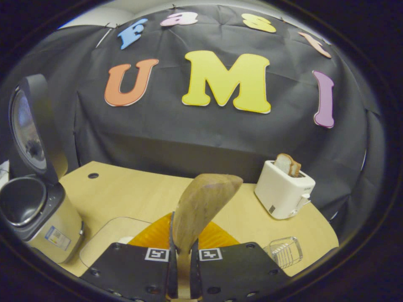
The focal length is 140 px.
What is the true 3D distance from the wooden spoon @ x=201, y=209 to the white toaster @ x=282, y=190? Around 0.40 metres.
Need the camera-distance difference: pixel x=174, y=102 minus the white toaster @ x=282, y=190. Around 0.19 metres.
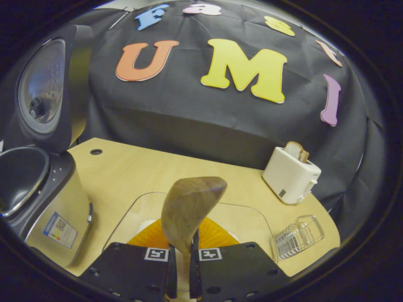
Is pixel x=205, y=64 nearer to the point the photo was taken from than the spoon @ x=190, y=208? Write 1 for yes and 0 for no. 0
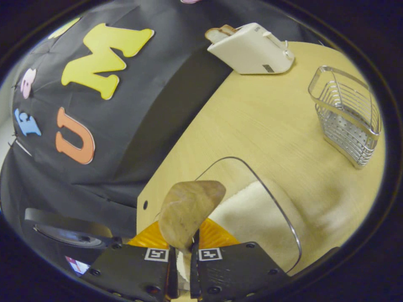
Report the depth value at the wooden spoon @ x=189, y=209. Around 0.08 metres.
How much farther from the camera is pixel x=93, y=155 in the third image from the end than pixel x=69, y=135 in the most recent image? 0.20 metres.
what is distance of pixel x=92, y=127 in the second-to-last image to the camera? Around 0.59 metres.
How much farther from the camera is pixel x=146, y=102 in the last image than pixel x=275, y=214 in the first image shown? 0.10 metres.
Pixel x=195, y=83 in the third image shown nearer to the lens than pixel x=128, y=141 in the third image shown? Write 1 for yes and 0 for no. 1
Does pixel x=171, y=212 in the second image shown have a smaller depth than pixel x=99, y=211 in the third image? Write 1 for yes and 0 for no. 1
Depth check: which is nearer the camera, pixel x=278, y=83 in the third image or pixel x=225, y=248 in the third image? Pixel x=225, y=248 in the third image.
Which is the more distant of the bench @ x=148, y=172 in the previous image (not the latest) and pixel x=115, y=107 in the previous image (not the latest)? Pixel x=115, y=107 in the previous image (not the latest).
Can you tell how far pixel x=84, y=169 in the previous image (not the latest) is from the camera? Around 0.33 metres.
